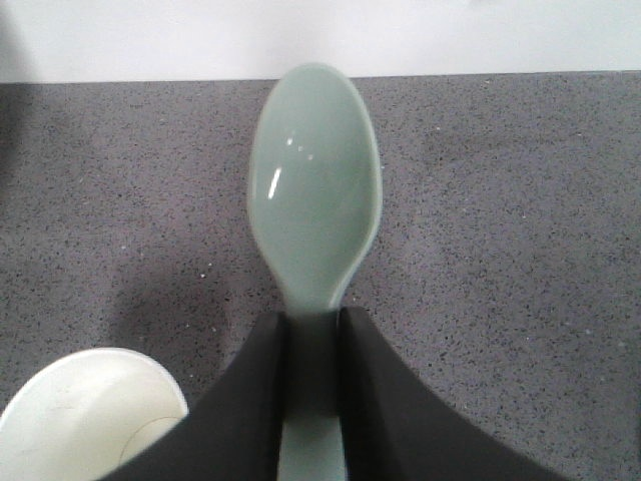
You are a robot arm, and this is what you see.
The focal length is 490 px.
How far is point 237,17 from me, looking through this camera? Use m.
about 0.43 m
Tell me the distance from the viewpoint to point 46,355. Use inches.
about 14 in
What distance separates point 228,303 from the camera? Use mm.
about 370 mm
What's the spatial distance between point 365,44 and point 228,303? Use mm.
about 267 mm
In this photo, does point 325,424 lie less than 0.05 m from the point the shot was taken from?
no
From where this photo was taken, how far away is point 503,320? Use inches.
about 14 in
